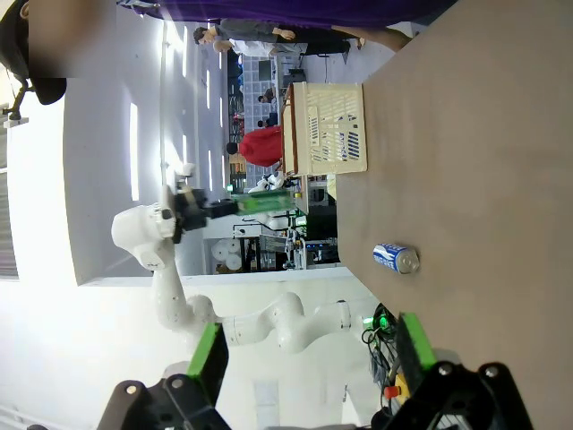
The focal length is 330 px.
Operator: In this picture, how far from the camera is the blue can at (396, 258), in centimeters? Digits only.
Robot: 56.4
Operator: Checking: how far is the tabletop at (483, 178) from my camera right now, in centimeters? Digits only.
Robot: 38.6
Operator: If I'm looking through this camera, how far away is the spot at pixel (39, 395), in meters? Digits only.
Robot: 1.548
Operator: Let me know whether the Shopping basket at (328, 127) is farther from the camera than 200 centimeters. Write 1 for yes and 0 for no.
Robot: 0
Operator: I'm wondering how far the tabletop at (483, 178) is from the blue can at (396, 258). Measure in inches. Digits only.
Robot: 9.0
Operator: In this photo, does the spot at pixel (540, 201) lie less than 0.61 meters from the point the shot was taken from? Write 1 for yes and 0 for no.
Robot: 1
